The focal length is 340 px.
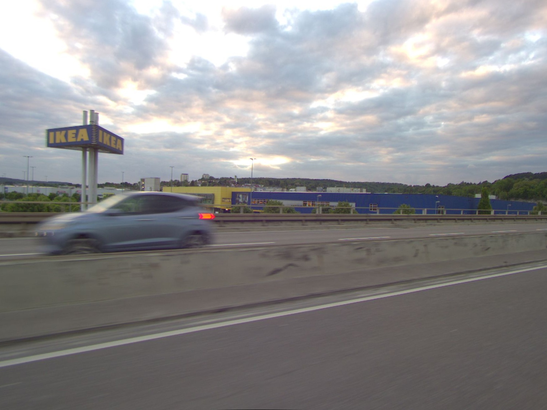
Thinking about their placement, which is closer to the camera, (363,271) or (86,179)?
(363,271)

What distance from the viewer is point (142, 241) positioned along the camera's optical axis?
23.7 ft

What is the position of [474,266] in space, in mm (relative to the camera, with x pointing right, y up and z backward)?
(4969, -1467, -8532)

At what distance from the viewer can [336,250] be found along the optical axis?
6878 millimetres

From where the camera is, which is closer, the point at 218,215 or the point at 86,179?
the point at 218,215

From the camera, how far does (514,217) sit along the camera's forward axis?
31.8m

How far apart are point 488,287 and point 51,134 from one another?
69501mm

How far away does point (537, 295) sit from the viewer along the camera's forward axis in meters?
6.12

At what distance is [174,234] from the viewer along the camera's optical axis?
24.9ft

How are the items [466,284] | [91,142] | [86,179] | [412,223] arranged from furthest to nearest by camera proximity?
[86,179] > [91,142] > [412,223] > [466,284]

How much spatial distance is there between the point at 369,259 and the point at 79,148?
67.9m

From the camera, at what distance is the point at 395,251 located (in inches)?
310

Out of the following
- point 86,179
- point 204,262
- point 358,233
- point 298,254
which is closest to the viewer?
point 204,262

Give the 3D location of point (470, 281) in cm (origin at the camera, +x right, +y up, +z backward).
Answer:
(408, -154, -714)

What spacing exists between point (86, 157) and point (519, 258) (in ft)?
207

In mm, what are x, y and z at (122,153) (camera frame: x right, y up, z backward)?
(-29881, 9730, -65777)

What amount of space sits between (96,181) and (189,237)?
5917cm

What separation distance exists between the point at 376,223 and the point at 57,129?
59337 millimetres

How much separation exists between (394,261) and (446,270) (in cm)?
128

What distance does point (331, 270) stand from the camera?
6.72 metres

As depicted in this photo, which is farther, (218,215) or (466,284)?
(218,215)

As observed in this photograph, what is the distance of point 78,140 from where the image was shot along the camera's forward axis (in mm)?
55660

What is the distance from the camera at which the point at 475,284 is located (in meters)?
6.88
